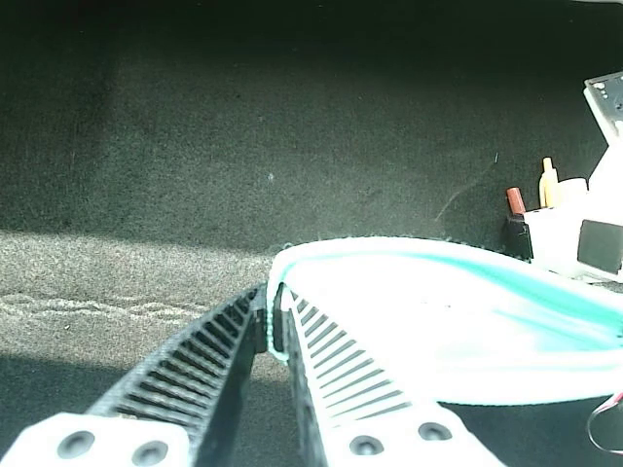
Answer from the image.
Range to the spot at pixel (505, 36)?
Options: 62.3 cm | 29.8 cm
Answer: 29.8 cm
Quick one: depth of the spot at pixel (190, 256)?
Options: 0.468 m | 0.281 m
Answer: 0.281 m
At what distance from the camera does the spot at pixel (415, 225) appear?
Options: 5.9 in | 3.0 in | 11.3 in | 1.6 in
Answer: 11.3 in
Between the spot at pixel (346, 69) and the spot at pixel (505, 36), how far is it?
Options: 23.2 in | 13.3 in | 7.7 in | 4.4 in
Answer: 4.4 in
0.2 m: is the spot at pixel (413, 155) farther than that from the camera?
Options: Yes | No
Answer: Yes
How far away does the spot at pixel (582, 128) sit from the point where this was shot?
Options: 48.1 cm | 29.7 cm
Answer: 29.7 cm
